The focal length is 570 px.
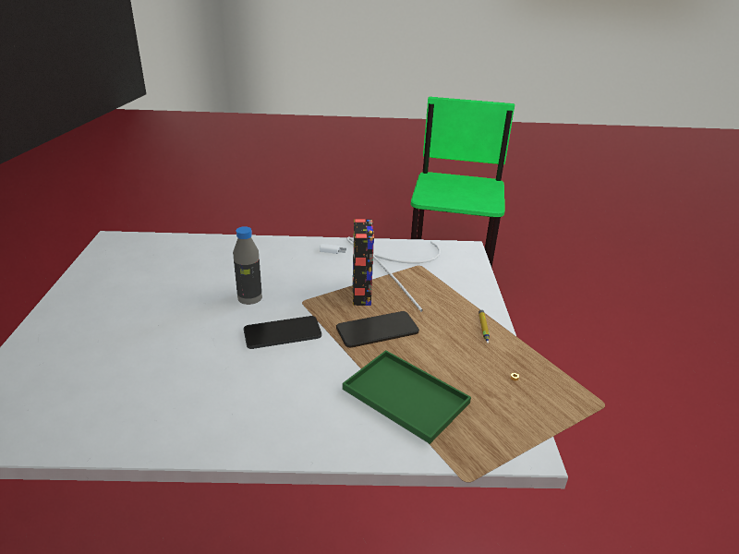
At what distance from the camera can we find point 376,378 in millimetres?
1015

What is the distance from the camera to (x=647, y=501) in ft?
6.075

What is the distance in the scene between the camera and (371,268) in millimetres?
1162

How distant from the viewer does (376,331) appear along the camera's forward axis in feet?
3.677

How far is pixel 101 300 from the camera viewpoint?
1194mm

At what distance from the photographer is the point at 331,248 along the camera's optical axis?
1389 millimetres

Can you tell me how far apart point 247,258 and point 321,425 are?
392 mm

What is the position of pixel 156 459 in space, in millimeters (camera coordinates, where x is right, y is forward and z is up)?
(-319, 852, -273)

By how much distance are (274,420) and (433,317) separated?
41.4cm

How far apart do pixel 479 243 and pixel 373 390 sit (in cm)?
62.3

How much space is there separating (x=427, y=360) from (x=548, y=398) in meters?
0.223

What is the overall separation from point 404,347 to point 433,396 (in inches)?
5.58

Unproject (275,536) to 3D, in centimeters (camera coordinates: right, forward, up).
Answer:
(-28.0, 170.1, -77.7)

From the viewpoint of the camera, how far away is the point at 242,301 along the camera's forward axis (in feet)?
3.935

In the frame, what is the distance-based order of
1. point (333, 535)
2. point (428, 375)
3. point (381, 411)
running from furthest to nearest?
point (333, 535)
point (428, 375)
point (381, 411)

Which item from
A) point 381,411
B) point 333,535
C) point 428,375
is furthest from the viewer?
point 333,535

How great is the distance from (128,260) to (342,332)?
1.888ft

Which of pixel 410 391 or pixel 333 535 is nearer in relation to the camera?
pixel 410 391

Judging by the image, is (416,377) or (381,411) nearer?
(381,411)

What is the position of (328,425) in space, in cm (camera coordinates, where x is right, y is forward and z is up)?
(-6.7, 92.1, -24.0)

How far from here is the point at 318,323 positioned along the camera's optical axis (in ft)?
3.743

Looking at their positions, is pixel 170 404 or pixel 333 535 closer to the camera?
pixel 170 404

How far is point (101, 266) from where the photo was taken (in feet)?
4.296
